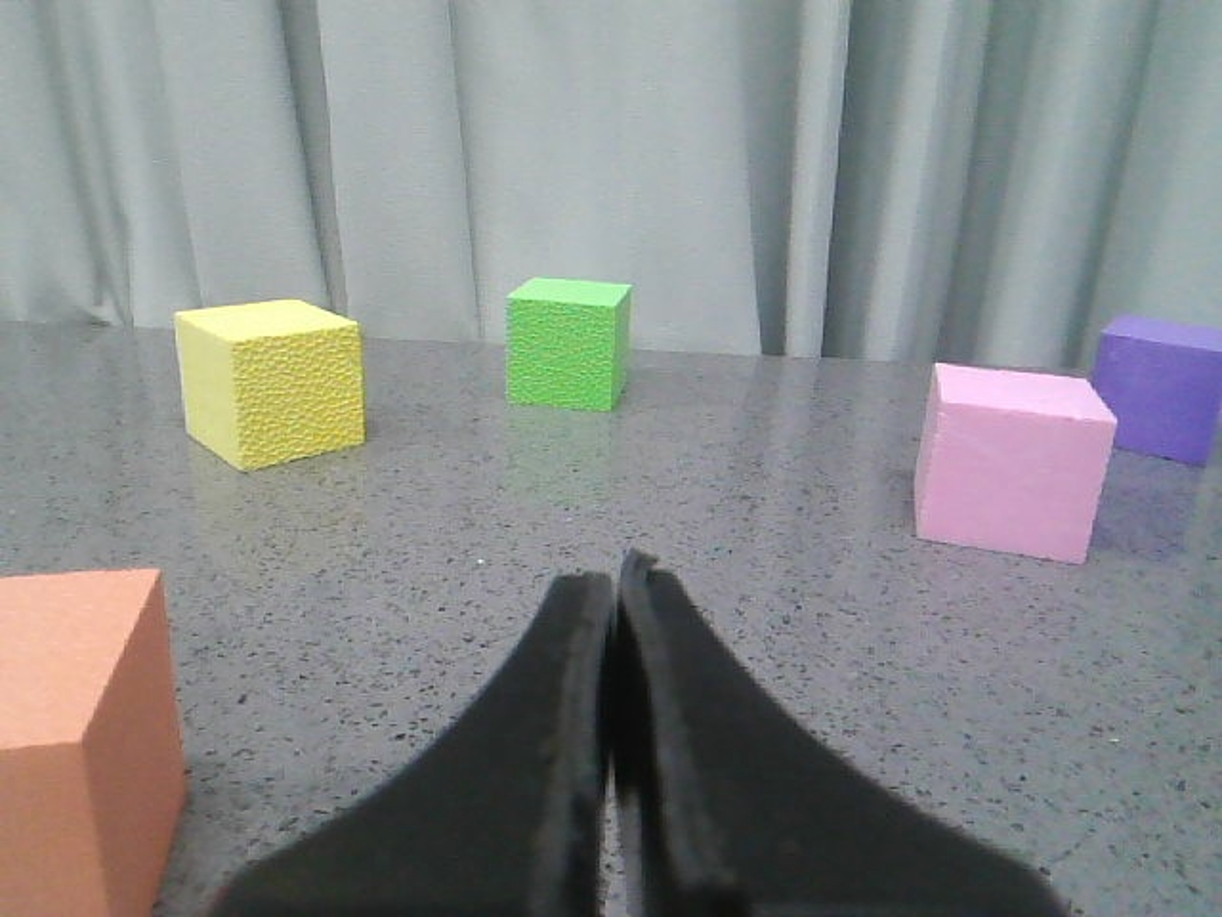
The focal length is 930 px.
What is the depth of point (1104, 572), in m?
0.36
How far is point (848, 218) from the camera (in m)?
0.65
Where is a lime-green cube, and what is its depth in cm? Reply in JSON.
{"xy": [566, 362], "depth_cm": 51.0}
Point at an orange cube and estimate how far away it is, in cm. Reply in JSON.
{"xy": [90, 740], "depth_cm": 16.0}
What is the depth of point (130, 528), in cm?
36.0
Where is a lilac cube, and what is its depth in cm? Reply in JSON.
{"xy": [1156, 373], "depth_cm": 48.1}
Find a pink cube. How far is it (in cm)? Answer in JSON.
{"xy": [1016, 444], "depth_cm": 36.0}
